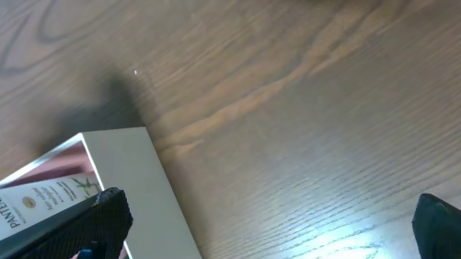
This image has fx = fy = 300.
Q: Figure out the distance from the fingertips to the white tube. Report lengths in mm. Format: JSON
A: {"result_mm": 248}
